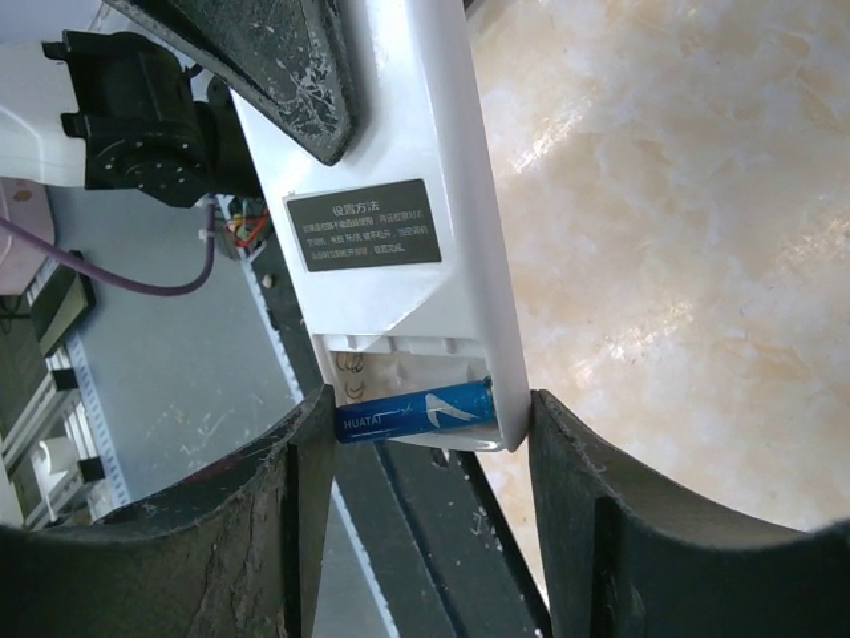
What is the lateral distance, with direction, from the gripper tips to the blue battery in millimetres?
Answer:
5 mm to the right.
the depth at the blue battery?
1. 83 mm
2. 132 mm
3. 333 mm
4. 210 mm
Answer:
2.
